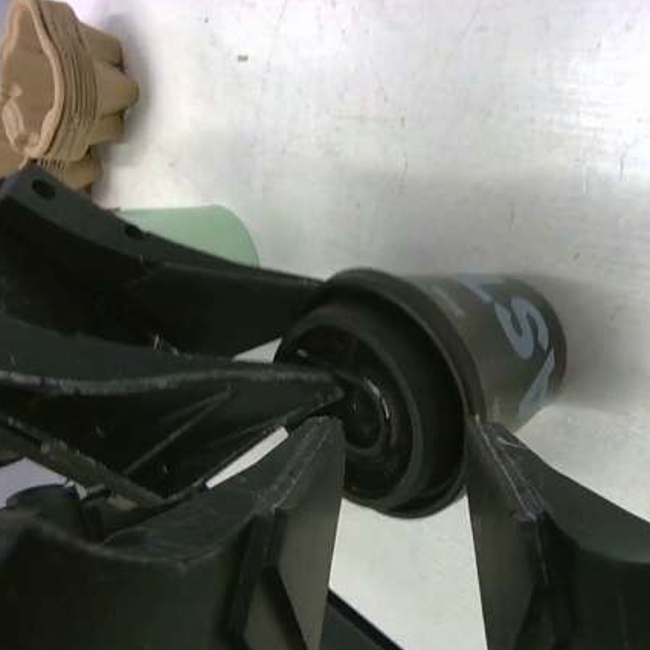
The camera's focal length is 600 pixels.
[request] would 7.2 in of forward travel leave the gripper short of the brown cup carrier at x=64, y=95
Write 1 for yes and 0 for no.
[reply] 1
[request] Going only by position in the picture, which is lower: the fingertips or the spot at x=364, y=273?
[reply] In the picture, the fingertips appear lower than the spot at x=364, y=273.
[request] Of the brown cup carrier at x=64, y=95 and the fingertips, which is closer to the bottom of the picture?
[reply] The fingertips are nearer the bottom of the picture than the brown cup carrier at x=64, y=95.
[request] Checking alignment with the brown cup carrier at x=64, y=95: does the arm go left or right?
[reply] From what I can see, left.
